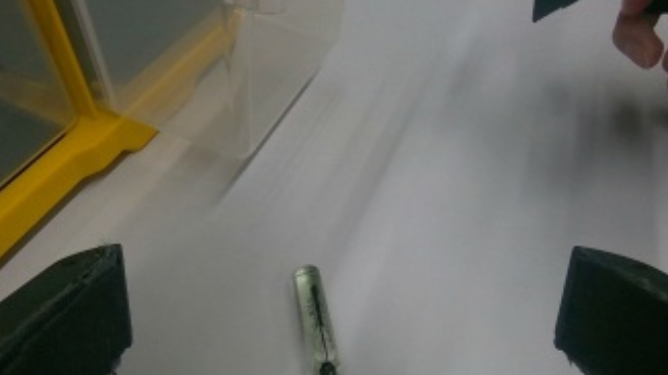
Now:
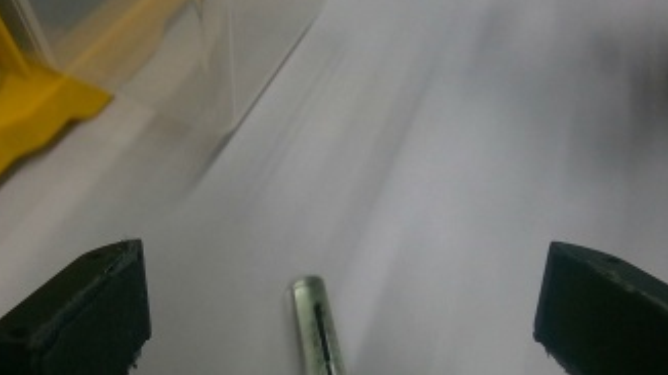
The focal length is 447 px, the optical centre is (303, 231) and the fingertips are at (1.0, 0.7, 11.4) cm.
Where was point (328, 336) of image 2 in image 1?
[322, 308]
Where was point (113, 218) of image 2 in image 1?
[154, 226]
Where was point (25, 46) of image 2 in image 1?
[97, 95]
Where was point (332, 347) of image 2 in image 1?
[325, 316]
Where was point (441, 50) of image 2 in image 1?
[421, 96]
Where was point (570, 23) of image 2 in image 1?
[529, 73]
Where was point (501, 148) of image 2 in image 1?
[467, 172]
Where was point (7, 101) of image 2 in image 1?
[80, 135]
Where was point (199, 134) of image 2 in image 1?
[224, 159]
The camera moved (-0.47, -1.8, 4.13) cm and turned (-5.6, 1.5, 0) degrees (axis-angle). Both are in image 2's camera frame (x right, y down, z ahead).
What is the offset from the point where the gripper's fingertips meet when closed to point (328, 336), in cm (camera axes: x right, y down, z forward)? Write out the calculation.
Same point in image 1: (322, 308)
Lens distortion: small
Without the rotation = (322, 308) rotated by (5.6, -1.5, 0) degrees = (310, 264)
Parallax in y = 264 - 336 = -72 px
Pixels from centre = 264 - 231 = 33 px
Depth = (focal length · move down - pixels from centre · move ahead) / parallax = (447 · (-1.8) - 33 · 4.13) / (-72) = (-804.6 - 136.29) / (-72) = -940.89 / (-72) = 13.1 cm
Right of the camera = (x - centre x) · depth / focal length = (328 - 303) · 13.1 / 447 = 0.7 cm
Down from the camera = (y - centre y) · depth / focal length = (336 - 231) · 13.1 / 447 = 3.1 cm
From the fingertips = (right, down, depth) - fingertips = (0.7, 3.1, 13.1) - (1.0, 0.7, 11.4) = (-0.3, 2.4, 1.7) cm
Would closing now pinch that exact spot? no
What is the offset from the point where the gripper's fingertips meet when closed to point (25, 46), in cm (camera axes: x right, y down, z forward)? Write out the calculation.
Same point in image 1: (97, 95)
Lens distortion: small
Without the rotation = (97, 95) rotated by (5.6, -1.5, 0) degrees = (75, 44)
Parallax in x = 75 - 25 = 50 px
Pixels from centre = 75 - 303 = -228 px
Depth = (focal length · move right - pixels from centre · move ahead) / parallax = (447 · (-0.47) - (-228) · 4.13) / 50 = (-210.09 - (-941.64)) / 50 = 731.55 / 50 = 14.6 cm
Right of the camera ≈ -9.2 cm
Down from the camera ≈ -6.2 cm
From the fingertips = (right, down, depth) - fingertips = (-9.2, -6.2, 14.6) - (1.0, 0.7, 11.4) = (-10.2, -6.9, 3.2) cm
Would closing now pinch that exact spot? no
